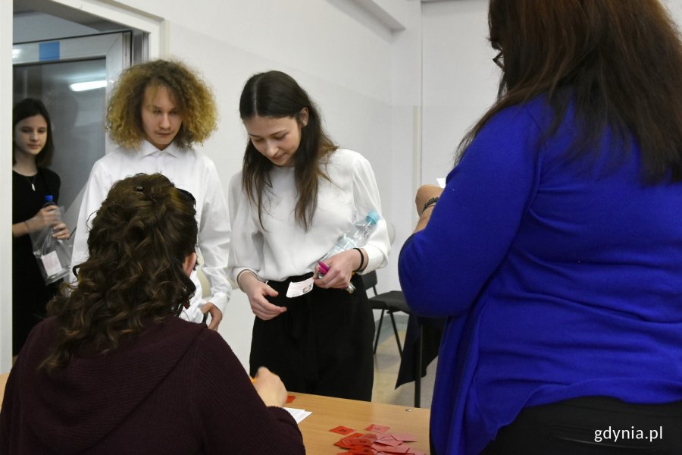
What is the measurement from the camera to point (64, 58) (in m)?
3.33

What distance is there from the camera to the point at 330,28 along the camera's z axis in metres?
5.44

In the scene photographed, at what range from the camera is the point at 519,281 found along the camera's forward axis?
93 centimetres

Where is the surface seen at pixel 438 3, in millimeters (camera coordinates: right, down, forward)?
(1099, -2527, 7191)

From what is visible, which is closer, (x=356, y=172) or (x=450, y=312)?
(x=450, y=312)

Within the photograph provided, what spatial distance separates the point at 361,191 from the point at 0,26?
1.58 metres

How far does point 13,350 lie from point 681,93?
3222mm

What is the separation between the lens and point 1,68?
246 centimetres

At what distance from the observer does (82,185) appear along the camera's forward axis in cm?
347

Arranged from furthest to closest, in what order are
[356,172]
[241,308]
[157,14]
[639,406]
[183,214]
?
[241,308] > [157,14] > [356,172] > [183,214] > [639,406]

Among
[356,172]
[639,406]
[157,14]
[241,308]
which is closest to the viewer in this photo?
[639,406]

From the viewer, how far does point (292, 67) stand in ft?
15.7

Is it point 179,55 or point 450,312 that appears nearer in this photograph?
point 450,312

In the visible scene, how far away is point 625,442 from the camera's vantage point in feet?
2.70

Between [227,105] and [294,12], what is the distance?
124cm

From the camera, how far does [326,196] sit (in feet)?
6.60

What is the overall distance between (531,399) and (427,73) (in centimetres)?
674

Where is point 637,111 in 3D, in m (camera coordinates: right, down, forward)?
(0.40, -0.16, 0.87)

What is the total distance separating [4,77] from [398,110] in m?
5.22

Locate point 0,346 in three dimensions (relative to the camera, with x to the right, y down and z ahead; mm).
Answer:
(-1354, 474, 2533)

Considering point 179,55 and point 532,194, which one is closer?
point 532,194

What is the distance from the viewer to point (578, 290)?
88cm

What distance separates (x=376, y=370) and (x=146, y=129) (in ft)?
10.3
